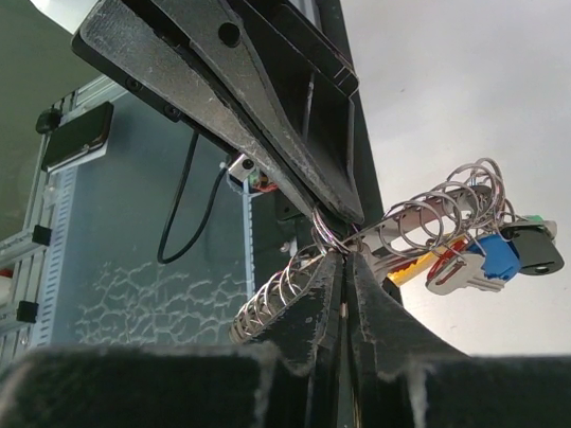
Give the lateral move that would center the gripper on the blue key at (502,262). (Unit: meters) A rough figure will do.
right 0.07

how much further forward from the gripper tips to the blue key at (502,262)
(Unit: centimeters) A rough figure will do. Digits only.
2

